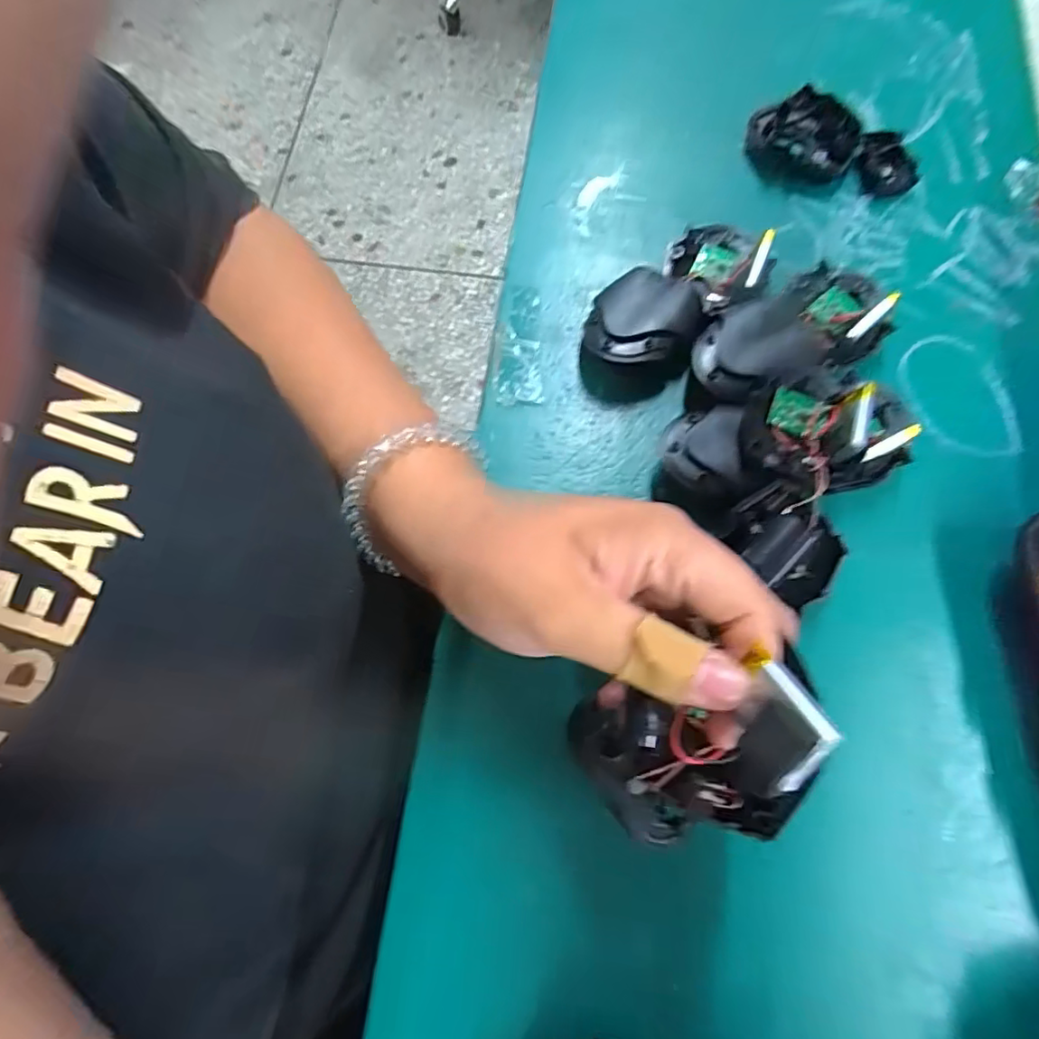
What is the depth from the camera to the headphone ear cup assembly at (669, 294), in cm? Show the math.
Edge pixels: (589, 355), (774, 230)
Real span across the line of sight ≈ 11.5 cm
Span in pixels = √((774 − 589)² + (355 − 230)²) = 223 px
Focal length ≈ 580 px
Distance from the camera = focal length × real span ÷ span in pixels = 580 × 11.5 ÷ 223 = 29.9 cm
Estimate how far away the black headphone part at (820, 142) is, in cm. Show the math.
Edge pixels: (747, 123), (917, 165)
Real span across the line of sight ≈ 10.1 cm
Span in pixels = √((917 − 747)² + (165 − 123)²) = 175 px
Distance from the camera = focal length × real span ÷ span in pixels = 580 × 10.1 ÷ 175 = 33.5 cm
